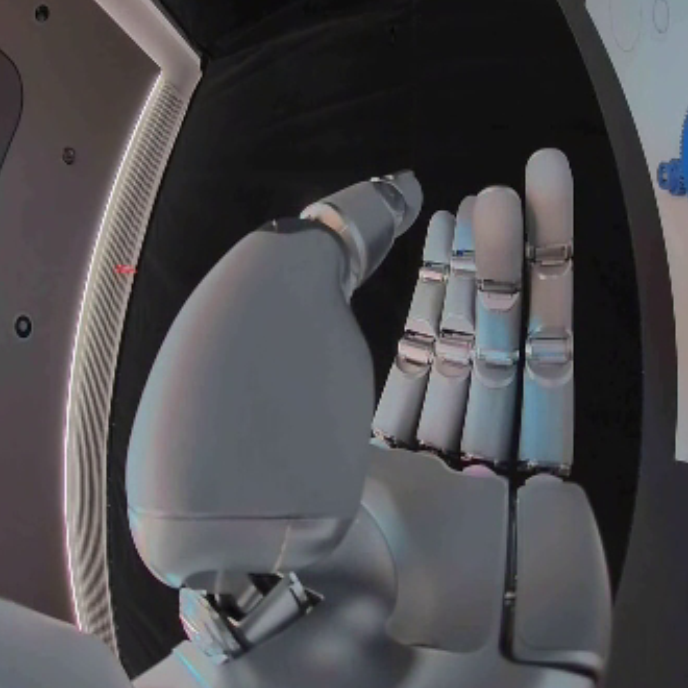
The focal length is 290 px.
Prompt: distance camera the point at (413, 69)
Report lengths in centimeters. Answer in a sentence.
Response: From the lens, the point at (413, 69) is about 69.7 cm away.

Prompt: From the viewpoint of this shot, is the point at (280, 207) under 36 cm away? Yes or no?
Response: no

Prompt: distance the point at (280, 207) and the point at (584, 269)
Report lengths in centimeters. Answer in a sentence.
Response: The 3D distance between the point at (280, 207) and the point at (584, 269) comes to 89.1 cm.

